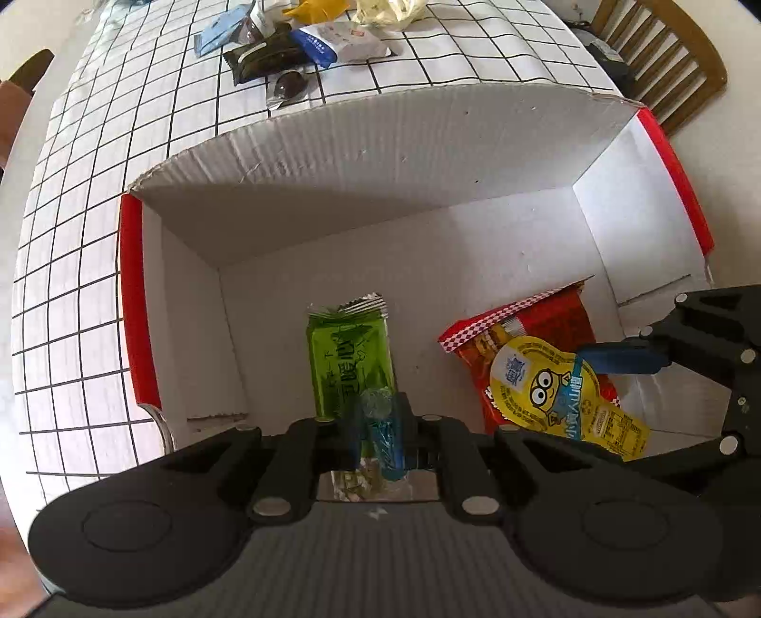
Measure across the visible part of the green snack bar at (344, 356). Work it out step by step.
True size ~ 4.4 cm
Opposite edges: (310, 360), (389, 351)
Apparent size = sqrt((389 - 310)**2 + (360 - 351)**2) = 80 px
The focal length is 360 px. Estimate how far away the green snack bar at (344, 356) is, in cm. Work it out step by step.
Distance = focal length * true size / apparent size = 360 * 4.4 / 80 = 19.8 cm
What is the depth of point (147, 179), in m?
0.12
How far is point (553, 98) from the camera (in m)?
0.14
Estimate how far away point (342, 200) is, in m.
0.19
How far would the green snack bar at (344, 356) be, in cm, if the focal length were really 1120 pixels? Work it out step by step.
Distance = focal length * true size / apparent size = 1120 * 4.4 / 80 = 61.6 cm
